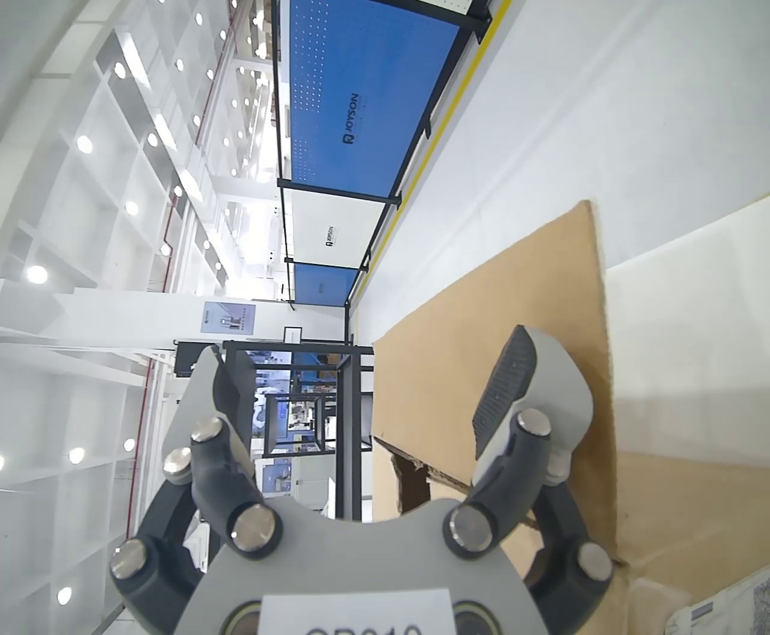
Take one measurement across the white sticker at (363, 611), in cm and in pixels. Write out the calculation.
Physical size: about 3.2 cm
Edge pixels: (260, 611), (452, 611)
Size in the image = 452 - 260 = 192 px
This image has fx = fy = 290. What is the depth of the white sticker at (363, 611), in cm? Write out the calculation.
Depth = focal length * physical size / size in the image = 290 * 3.2 / 192 = 4.8 cm
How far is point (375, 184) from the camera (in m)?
2.647
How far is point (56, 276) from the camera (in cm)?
298.9
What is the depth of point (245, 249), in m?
5.240
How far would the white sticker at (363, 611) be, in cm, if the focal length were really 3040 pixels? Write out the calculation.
Depth = focal length * physical size / size in the image = 3040 * 3.2 / 192 = 50.7 cm
